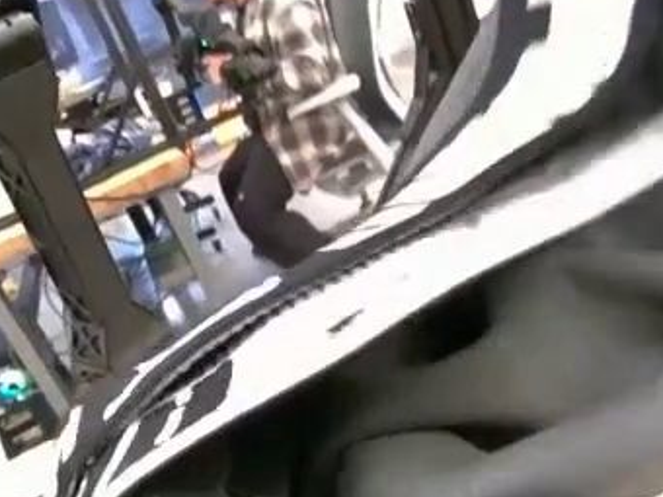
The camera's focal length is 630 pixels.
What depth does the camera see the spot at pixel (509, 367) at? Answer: 8.1 cm.
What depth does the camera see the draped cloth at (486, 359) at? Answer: 8.1 cm.
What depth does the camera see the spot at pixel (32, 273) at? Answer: 238.7 cm.
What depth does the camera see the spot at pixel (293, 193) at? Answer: 229.6 cm.
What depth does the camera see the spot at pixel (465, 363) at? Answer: 8.1 cm.
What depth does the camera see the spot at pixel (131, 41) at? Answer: 306.5 cm.
